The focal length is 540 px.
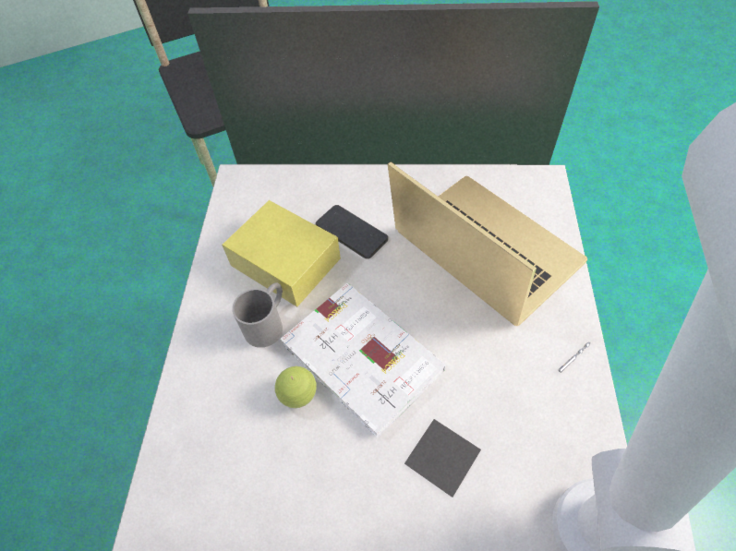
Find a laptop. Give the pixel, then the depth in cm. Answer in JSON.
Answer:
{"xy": [478, 248], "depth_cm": 87.8}

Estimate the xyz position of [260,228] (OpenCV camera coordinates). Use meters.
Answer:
(-0.203, -0.089, 1.030)

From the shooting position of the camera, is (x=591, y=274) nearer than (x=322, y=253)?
No

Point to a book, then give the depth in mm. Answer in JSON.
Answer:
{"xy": [363, 358], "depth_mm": 920}

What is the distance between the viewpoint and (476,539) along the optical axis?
777mm

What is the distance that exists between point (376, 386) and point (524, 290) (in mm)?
283

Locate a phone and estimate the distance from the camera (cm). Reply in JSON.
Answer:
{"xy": [353, 232], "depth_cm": 109.4}

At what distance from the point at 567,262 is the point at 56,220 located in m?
1.920

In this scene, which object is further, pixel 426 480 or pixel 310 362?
pixel 310 362

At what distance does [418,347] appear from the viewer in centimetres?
92.7

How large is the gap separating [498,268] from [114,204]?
69.51 inches

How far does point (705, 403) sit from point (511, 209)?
0.806m

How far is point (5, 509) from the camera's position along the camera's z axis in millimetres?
1502

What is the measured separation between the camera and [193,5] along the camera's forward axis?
1766 millimetres

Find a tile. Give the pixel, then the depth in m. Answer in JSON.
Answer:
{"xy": [442, 457], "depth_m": 0.842}

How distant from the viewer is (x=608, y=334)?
1728 mm

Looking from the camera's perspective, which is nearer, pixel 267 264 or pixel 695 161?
pixel 695 161

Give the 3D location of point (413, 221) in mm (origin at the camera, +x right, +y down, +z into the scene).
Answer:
(84, -99, 1007)

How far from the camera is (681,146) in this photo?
2.186 meters

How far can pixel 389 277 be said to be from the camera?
103.9 centimetres

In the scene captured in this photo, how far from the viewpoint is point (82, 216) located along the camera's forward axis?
2.107 metres
